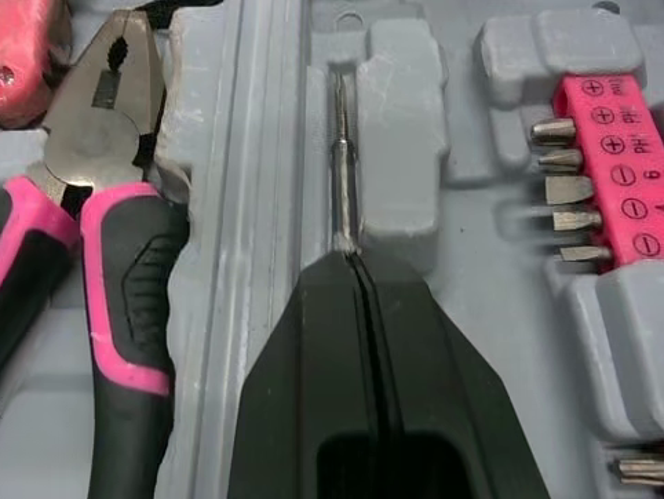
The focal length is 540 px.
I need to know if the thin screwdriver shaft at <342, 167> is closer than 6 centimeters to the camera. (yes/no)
no
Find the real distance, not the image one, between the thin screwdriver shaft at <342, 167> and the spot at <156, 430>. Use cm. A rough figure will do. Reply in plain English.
About 6 centimeters apart.
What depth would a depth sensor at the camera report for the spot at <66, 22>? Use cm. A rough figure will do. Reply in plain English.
15 centimeters, roughly.
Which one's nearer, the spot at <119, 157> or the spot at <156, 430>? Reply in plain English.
Closer: the spot at <156, 430>
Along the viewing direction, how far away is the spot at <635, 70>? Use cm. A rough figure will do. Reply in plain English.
Estimated at 12 centimeters.
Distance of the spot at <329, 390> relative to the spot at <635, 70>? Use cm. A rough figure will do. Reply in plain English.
Around 11 centimeters, point to point.
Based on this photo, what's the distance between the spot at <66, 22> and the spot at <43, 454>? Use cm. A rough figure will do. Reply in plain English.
Best guess: 12 centimeters.
